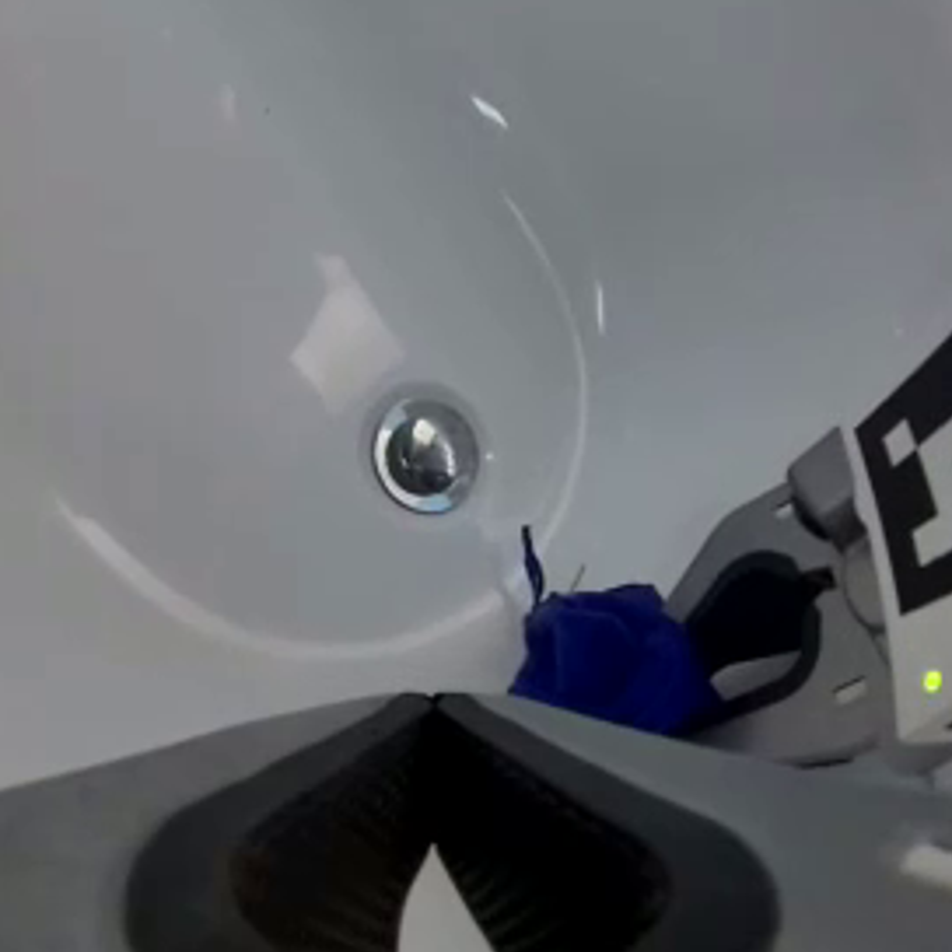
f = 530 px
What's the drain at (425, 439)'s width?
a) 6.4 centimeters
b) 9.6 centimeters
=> a
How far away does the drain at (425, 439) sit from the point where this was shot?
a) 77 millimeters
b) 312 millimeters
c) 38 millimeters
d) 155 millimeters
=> b
